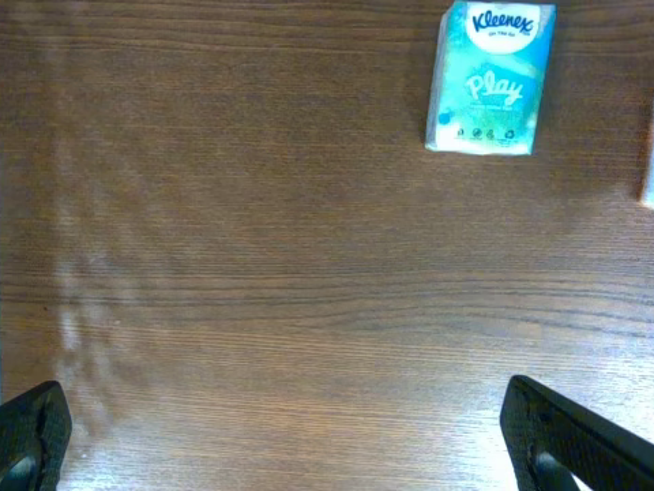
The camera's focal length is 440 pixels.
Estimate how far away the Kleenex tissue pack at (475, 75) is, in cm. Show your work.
True span ≈ 5.5 cm
Edges: (435, 69), (542, 85)
Apparent span = √((542 − 435)² + (85 − 69)²) = 108 px
Distance = focal length × true span / apparent span = 440 × 5.5 / 108 = 22.4 cm
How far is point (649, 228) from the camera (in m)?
0.264
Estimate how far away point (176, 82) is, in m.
0.271
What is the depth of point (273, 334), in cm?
29.6
